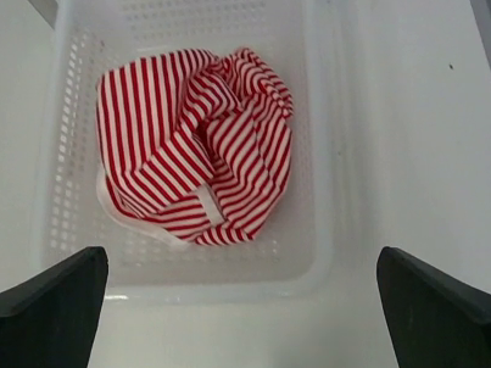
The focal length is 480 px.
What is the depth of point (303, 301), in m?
0.475
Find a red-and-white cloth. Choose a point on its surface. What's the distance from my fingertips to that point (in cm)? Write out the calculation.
Where the fingertips would meet: pixel (240, 257), depth ≈ 14.9 cm
Red-and-white cloth: pixel (196, 135), depth ≈ 43.2 cm
Ahead = object depth − fingertip depth = 43.2 − 14.9 = 28.3 cm
Right of the fingertips ≈ -4.3 cm
Down from the fingertips ≈ -7.3 cm
Distance = √(ahead² + right² + down²) = √(28.3² + (-4.3)² + (-7.3)²) = 29.5 cm
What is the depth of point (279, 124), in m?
0.458
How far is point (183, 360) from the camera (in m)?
0.474
